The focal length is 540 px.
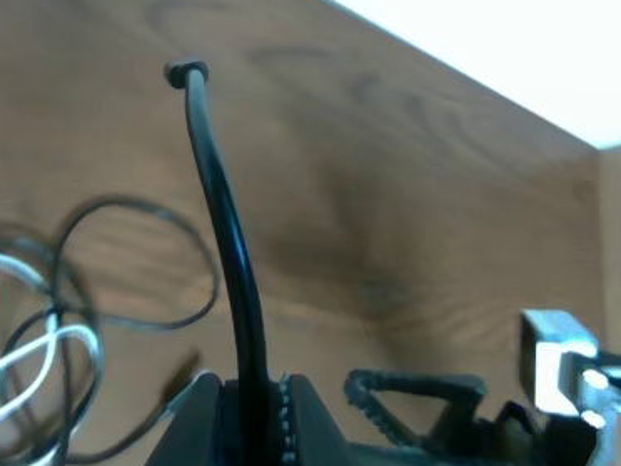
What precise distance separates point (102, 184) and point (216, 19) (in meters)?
0.20

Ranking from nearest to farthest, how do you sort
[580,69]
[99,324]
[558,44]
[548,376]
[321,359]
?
[548,376]
[99,324]
[321,359]
[558,44]
[580,69]

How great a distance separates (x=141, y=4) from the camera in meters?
0.44

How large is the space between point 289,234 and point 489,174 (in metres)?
0.35

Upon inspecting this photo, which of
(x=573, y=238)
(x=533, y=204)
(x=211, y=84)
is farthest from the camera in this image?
(x=573, y=238)

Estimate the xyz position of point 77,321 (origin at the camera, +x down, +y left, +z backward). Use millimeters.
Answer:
(64, 168, -378)

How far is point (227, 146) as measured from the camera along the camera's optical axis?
479mm

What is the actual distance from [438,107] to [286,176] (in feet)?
0.89

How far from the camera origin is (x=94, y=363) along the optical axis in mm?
383

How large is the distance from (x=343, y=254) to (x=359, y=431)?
173mm

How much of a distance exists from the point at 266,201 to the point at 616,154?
27.95 inches

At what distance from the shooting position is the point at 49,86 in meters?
0.38

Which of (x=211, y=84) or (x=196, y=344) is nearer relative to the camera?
(x=196, y=344)

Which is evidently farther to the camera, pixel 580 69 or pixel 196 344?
pixel 580 69

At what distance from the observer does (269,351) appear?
0.48m

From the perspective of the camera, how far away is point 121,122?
416 millimetres

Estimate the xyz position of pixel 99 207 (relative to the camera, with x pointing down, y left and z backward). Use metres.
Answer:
(-0.019, 0.160, -0.397)

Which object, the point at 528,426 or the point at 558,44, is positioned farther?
the point at 558,44

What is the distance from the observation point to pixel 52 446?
1.178 feet

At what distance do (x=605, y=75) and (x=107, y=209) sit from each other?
650mm

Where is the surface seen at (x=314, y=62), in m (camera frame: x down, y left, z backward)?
(-0.177, -0.003, -0.561)

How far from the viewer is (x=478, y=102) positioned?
0.75m

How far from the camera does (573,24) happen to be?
62.0 centimetres
